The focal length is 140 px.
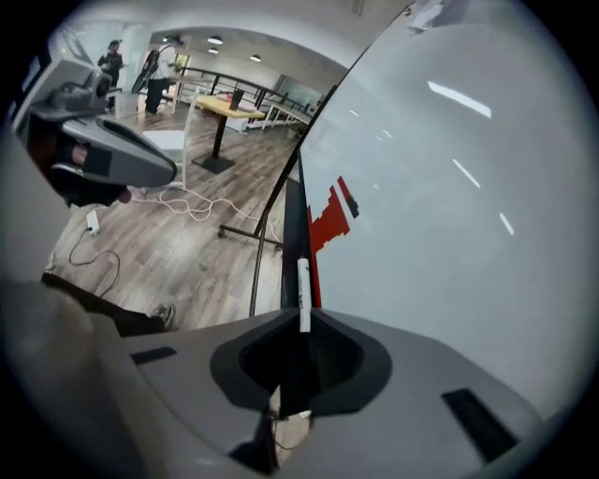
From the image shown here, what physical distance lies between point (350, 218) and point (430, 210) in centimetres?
9.3

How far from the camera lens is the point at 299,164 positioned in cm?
49.1

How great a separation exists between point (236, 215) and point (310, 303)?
1.30 meters

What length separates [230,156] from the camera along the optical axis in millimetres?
1754

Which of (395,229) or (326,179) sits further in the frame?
(326,179)

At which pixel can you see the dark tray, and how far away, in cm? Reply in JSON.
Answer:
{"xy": [290, 234], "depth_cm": 25.3}

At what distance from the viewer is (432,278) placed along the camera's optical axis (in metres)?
0.07

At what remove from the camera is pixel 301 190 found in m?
0.37

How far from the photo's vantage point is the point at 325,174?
270mm

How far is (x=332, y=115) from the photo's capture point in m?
0.33

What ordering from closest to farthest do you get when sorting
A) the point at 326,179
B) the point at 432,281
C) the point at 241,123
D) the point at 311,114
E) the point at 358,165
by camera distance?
the point at 432,281, the point at 358,165, the point at 326,179, the point at 241,123, the point at 311,114

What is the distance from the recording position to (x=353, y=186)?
0.18 meters

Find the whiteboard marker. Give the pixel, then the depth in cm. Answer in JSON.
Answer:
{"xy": [302, 292], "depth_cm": 18.3}

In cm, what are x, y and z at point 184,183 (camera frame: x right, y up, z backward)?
(-113.0, 54.5, -106.0)

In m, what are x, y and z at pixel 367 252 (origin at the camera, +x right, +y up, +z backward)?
(0.063, -0.011, -0.133)

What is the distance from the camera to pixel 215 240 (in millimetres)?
1021

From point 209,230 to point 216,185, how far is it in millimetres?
614

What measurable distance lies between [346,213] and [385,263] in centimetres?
8.8

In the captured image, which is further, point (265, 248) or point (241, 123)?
point (241, 123)
